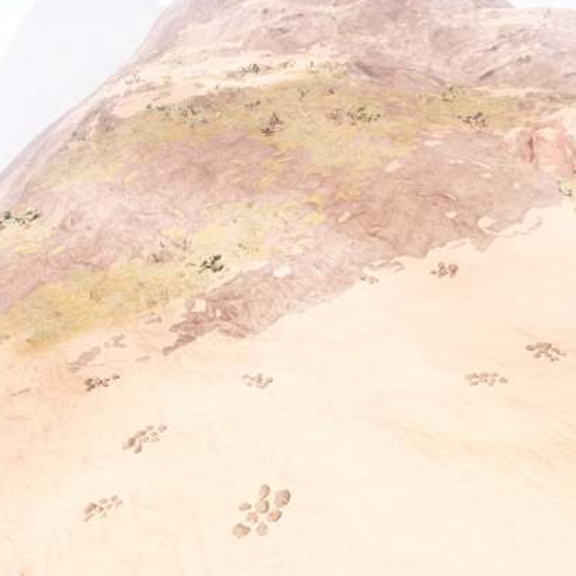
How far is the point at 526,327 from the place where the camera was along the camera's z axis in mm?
8780

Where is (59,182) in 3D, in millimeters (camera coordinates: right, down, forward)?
(-7607, -3381, 15472)

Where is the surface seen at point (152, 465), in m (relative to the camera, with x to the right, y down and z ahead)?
(-1.99, 2.63, 6.30)

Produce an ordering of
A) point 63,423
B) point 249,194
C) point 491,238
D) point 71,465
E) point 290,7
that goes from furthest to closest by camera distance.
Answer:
point 290,7
point 249,194
point 491,238
point 63,423
point 71,465

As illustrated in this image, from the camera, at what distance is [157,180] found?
1506 cm

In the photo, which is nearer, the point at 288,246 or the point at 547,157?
the point at 288,246

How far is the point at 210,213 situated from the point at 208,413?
8204 millimetres

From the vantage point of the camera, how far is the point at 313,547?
4.54m

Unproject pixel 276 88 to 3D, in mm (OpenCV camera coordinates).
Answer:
(-572, -9809, 23768)

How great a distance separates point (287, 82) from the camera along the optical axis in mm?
24279

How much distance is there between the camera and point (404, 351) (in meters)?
8.62

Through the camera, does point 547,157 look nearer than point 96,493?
No

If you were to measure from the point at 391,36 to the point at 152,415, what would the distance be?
37.6m

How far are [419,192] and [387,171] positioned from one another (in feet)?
4.59

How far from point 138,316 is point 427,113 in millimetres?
17803

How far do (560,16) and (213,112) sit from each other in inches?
1314

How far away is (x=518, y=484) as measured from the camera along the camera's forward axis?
493cm

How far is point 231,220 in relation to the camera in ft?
45.6

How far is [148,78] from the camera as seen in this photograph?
30.2m

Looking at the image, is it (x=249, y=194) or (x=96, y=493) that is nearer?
(x=96, y=493)

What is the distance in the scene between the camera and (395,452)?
5.81 metres

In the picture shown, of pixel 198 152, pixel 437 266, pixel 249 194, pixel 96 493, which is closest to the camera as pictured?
pixel 96 493

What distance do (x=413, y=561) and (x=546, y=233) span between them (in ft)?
39.8
